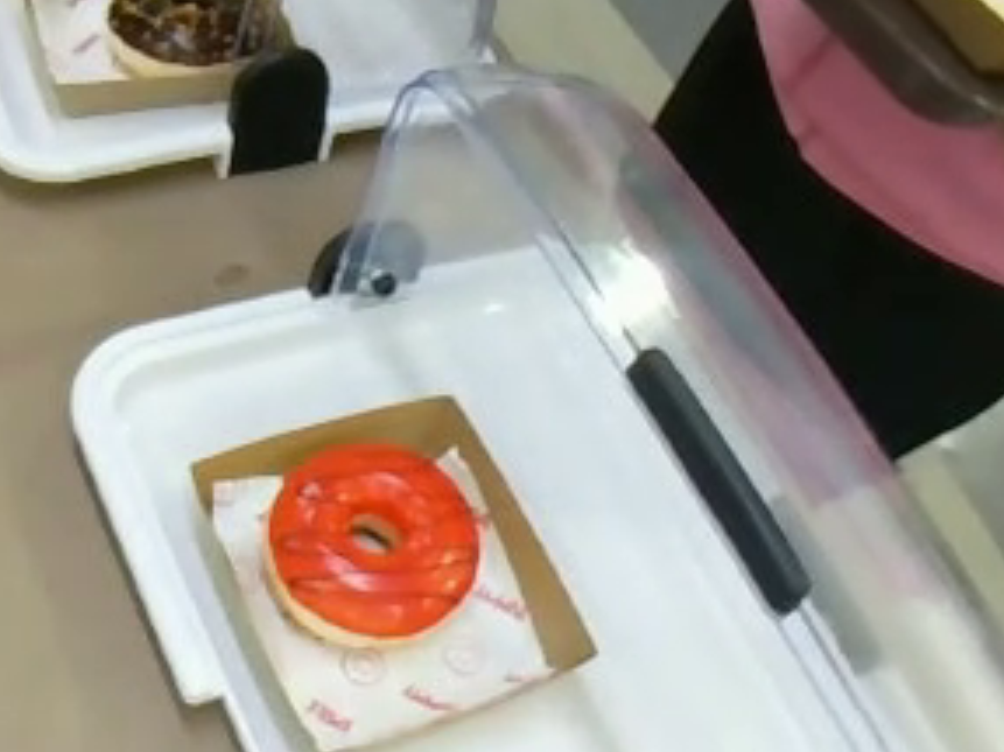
### Before the grasp: does the red-glazed donut fit within a 7 in grip aperture? Return JSON.
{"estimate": true}

